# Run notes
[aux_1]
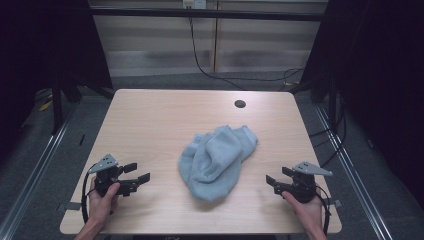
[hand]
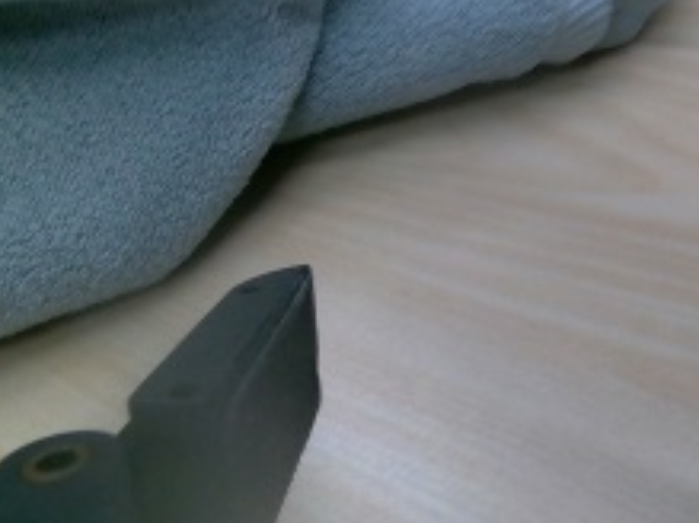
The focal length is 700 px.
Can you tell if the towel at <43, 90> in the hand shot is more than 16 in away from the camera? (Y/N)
N
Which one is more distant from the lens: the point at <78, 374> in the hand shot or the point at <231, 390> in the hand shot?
the point at <78, 374> in the hand shot
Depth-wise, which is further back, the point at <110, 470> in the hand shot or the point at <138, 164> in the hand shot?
the point at <138, 164> in the hand shot
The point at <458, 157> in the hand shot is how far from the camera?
about 8.6 in
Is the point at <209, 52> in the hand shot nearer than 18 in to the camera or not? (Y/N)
Y
